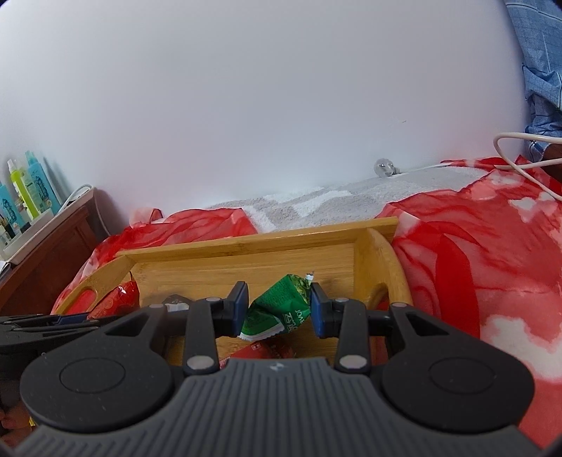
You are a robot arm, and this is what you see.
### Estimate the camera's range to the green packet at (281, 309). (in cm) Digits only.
13.0

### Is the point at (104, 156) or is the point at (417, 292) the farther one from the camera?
point at (104, 156)

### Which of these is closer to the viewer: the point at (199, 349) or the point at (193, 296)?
point at (199, 349)

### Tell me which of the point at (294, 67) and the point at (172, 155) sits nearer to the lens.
point at (294, 67)

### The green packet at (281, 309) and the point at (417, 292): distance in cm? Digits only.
10.1

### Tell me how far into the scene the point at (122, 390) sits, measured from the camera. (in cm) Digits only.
4.1

